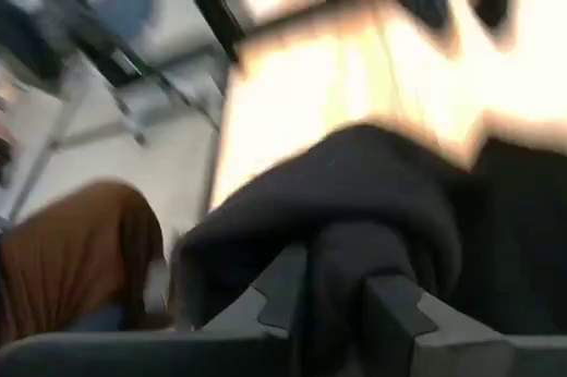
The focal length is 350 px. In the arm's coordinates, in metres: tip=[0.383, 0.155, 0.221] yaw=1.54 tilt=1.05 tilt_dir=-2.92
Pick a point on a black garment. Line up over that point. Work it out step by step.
Black garment: pixel (345, 253)
Spot straight below the gripper: (327, 258)
Offset right in the image ≈ 0.009 m
Offset up in the image ≈ -0.007 m
Image right, in the arm's axes = (cos(yaw), sin(yaw)) = (cos(1.54), sin(1.54)) = (0.031, 1.000)
Image up, in the arm's axes = (-sin(yaw), cos(yaw)) = (-1.000, 0.031)
Move = offset right * image right + offset up * image up = 0.009 * (0.031, 1.000) + (-0.007) * (-1.000, 0.031) = (0.007, 0.009) m
Target = tip + move = (0.383, 0.155) + (0.007, 0.009) = (0.390, 0.164) m
Distance to move = sqrt(0.007^2 + 0.009^2) = 0.011 m
Lined up already (within 0.02 m)? 0.011 < 0.02, so yes
